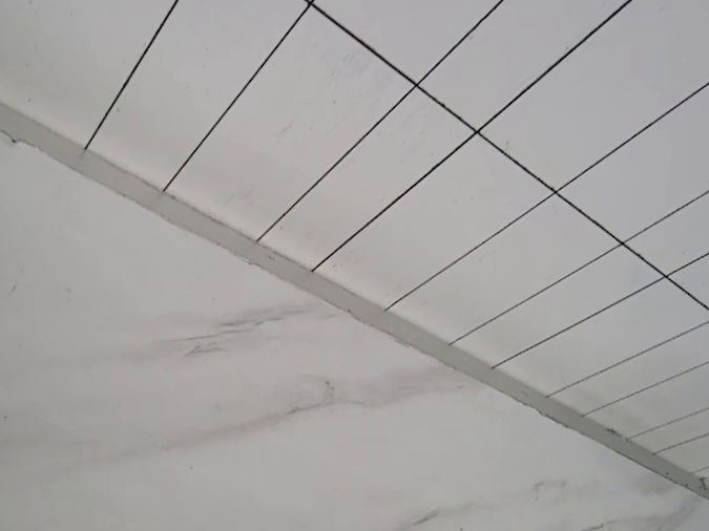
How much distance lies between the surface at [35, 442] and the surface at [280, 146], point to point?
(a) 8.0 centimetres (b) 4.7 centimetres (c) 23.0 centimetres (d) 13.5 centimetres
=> c
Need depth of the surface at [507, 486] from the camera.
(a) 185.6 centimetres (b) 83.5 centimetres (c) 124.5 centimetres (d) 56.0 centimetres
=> d
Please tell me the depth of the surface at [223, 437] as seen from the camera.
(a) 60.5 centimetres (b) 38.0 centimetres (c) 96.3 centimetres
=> b
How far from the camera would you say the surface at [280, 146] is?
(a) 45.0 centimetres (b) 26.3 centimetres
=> a
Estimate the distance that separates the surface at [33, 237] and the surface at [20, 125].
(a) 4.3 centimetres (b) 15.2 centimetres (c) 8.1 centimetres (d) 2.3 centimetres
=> c
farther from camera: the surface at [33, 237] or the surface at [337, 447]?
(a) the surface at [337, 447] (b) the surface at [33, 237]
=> a
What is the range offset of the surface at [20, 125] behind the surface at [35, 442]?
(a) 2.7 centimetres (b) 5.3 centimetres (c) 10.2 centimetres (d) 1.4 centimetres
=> c
